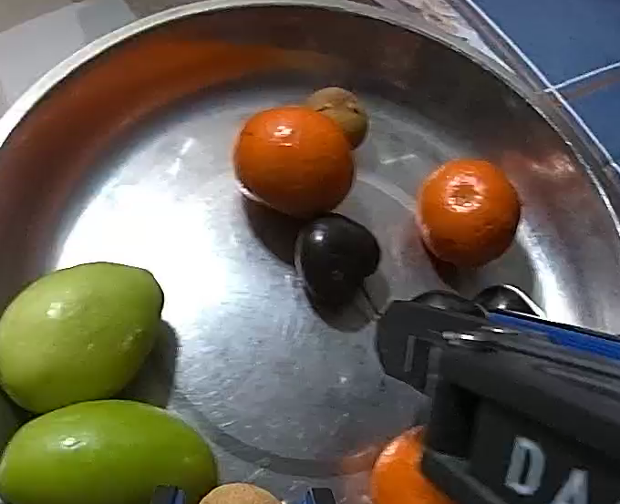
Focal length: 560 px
What is the true 3D distance from the surface at (199,54) to the surface at (46,383)? Give it in centimeters. Number only.
Answer:
13.4
From this vantage point, how far off is the surface at (383,163)? Give it in centimeters. Number only.
Answer:
21.4
From the camera, how far is the surface at (46,383)? Give it in centimeters. Number only.
Answer:
12.6
How far from the surface at (81,330) is the surface at (537,27)? Give it in centimeters. Number only.
Answer:
28.5
Tell me how much more distant the surface at (199,54) is than the surface at (81,330). Give it in centimeters. Number only.
Answer:
6.8
Farther one, the surface at (537,27) or the surface at (210,431)?
Answer:
surface at (537,27)
How far back from the lens is the surface at (247,249)? Give it in centimeters. Number only.
Answer:
18.8
